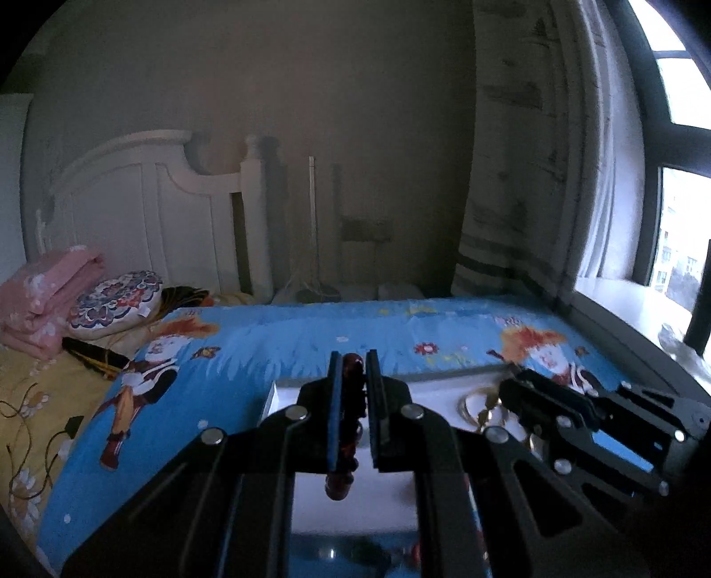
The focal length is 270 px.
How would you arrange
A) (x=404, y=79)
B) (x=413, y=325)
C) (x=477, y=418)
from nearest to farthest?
(x=477, y=418)
(x=413, y=325)
(x=404, y=79)

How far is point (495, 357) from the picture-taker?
1.201ft

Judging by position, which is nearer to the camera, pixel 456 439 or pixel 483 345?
pixel 456 439

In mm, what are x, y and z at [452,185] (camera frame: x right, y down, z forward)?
(355, -392, 902)

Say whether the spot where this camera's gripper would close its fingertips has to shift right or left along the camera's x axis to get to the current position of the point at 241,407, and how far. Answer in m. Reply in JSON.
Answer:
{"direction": "left", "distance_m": 0.132}

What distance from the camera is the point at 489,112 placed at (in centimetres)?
59.2

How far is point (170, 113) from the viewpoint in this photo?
0.702 m

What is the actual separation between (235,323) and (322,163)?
64.9 cm

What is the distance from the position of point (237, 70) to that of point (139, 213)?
0.664 meters

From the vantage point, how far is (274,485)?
51 mm

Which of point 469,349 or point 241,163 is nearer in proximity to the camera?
point 469,349

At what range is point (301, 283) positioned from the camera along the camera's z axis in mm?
982

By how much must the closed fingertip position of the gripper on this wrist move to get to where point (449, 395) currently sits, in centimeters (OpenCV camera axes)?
(11.2, 8.7, 16.4)

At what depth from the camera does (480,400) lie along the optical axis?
0.927ft

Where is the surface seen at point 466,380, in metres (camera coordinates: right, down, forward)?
(0.136, 0.106, 0.302)

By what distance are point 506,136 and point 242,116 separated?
2.793 ft

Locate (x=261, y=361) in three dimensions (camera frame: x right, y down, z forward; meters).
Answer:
(-0.132, 0.096, 0.363)

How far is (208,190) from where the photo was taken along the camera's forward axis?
0.816 m

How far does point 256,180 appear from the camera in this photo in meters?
0.804

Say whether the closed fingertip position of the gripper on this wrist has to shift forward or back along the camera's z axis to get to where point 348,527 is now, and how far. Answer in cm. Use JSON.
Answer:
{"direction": "forward", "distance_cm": 2.9}

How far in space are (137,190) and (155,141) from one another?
206mm

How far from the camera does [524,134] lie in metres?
0.541

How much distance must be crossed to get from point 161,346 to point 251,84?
2.948 ft

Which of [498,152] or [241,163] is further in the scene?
[241,163]

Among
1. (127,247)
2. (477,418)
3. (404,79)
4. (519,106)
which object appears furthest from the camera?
(127,247)

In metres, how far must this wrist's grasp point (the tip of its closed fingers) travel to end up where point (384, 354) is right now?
0.266

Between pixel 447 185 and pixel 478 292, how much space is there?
0.431m
